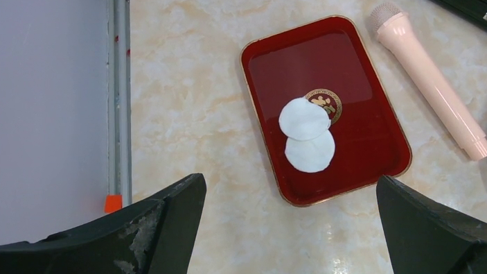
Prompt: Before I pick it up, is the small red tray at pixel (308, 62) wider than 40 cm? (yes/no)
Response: no

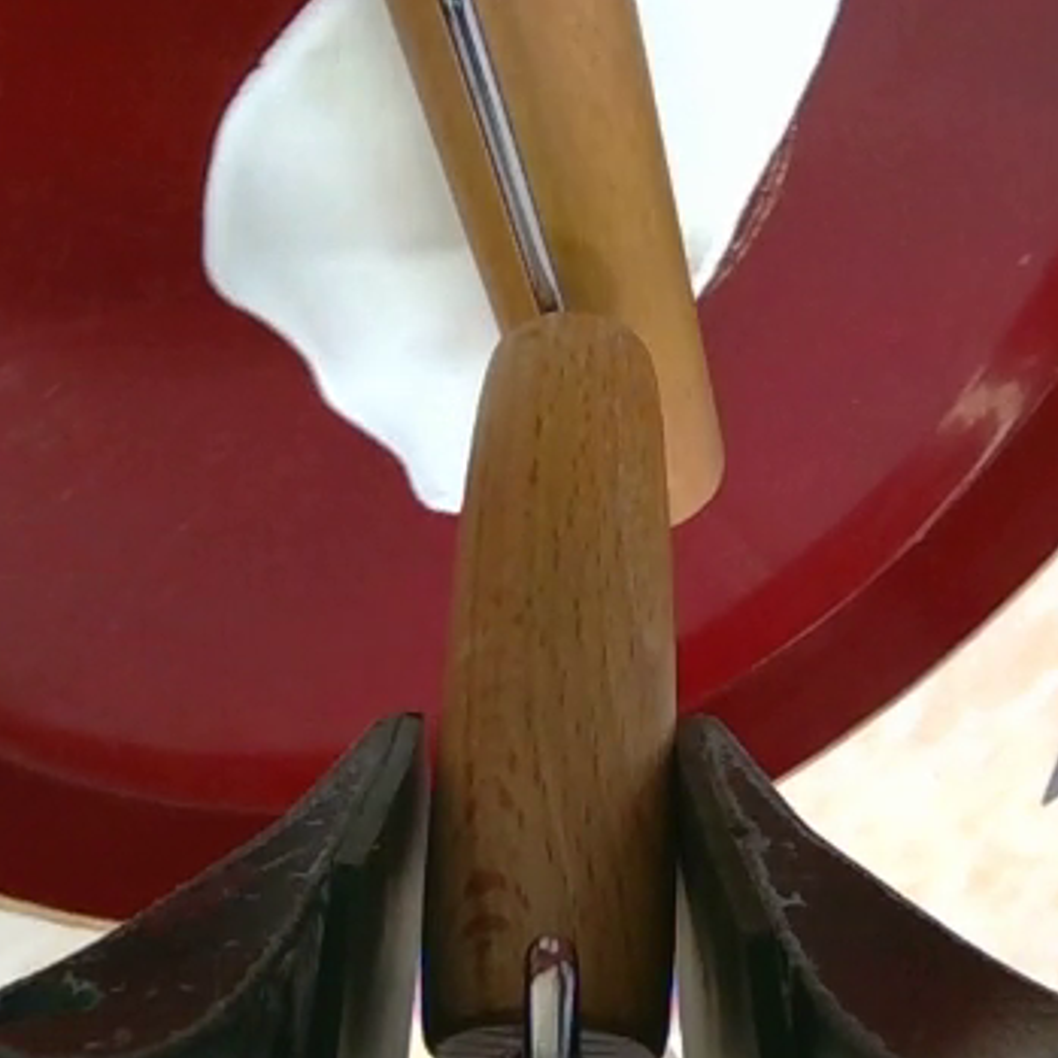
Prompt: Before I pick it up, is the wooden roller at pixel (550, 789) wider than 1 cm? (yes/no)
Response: yes

